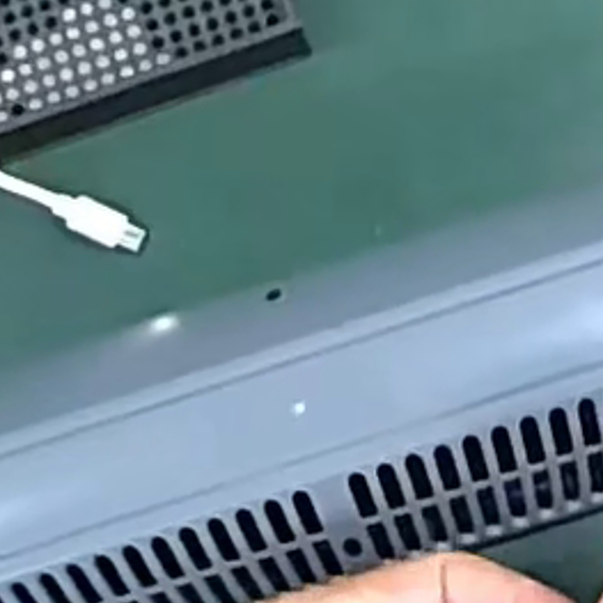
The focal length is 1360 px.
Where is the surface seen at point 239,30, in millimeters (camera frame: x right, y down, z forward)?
(-19, -83, 419)

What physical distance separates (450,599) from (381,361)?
2.29 inches

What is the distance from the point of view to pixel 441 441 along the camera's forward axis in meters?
0.326

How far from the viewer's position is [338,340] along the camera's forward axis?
330 mm

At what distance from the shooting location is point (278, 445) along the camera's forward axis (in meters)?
0.328

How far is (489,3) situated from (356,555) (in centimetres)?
18.1

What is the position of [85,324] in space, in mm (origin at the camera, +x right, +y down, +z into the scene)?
(-67, 7, 424)

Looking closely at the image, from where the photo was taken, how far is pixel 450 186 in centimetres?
42.0

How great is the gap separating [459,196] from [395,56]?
0.160 feet

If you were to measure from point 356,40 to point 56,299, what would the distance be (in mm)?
124

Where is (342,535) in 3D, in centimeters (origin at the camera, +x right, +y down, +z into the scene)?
(1.0, 5.9, 34.4)

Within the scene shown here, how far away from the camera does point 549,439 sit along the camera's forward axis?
0.335m

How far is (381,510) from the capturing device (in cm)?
34.0

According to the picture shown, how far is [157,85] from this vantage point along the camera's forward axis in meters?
0.424

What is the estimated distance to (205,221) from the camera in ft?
1.388

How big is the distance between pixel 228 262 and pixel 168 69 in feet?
0.204

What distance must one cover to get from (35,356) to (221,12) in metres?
0.122

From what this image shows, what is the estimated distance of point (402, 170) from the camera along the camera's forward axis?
423 mm
